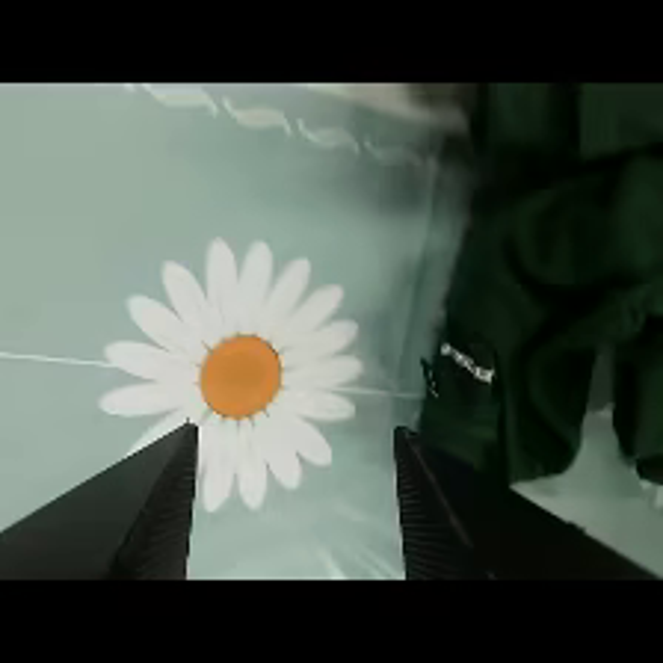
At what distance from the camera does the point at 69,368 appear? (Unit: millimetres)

About 280mm from the camera.

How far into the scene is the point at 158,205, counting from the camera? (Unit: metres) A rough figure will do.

It's about 0.29m away.

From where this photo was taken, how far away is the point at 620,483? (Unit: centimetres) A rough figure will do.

Close to 42cm.

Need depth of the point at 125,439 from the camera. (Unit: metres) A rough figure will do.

0.29m or so.

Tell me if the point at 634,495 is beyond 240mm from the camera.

Yes

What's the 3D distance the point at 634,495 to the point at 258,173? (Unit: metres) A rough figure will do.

Roughly 0.30m.

